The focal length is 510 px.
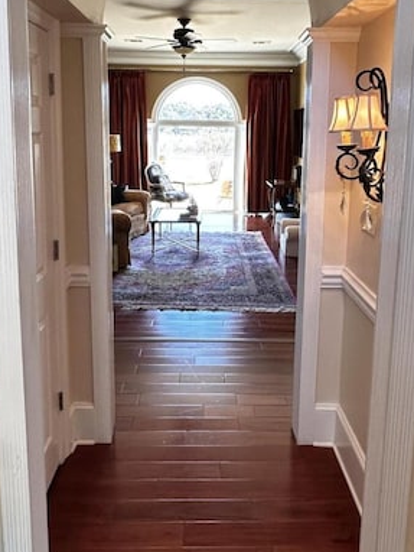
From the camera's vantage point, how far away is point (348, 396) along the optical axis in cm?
267

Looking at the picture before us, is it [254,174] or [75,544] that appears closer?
[75,544]

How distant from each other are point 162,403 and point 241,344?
1024mm

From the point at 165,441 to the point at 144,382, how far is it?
65 centimetres

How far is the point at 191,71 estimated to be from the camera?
884cm

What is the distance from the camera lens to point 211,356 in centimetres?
394

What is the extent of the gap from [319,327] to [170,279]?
315 centimetres

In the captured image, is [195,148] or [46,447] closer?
[46,447]

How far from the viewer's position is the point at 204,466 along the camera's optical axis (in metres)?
2.77

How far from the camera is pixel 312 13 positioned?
96.2 inches

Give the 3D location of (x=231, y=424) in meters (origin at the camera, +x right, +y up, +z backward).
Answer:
(0.14, -0.81, -3.11)

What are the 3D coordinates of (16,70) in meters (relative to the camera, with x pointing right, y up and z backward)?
(-0.52, 0.57, -1.32)

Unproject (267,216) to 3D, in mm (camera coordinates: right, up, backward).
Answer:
(1114, 1163, -9241)

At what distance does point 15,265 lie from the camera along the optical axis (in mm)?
1423

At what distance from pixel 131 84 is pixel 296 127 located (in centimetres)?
307

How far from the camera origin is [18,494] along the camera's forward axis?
1.62 metres

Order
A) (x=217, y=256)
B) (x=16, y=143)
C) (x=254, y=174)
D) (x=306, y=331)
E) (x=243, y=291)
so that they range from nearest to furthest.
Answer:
(x=16, y=143)
(x=306, y=331)
(x=243, y=291)
(x=217, y=256)
(x=254, y=174)

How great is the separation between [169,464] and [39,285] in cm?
117

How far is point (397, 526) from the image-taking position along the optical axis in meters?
1.68

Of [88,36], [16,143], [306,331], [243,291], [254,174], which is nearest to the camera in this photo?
[16,143]

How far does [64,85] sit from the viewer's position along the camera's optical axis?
236 centimetres

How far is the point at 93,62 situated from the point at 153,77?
709 centimetres

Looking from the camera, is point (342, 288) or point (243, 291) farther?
point (243, 291)
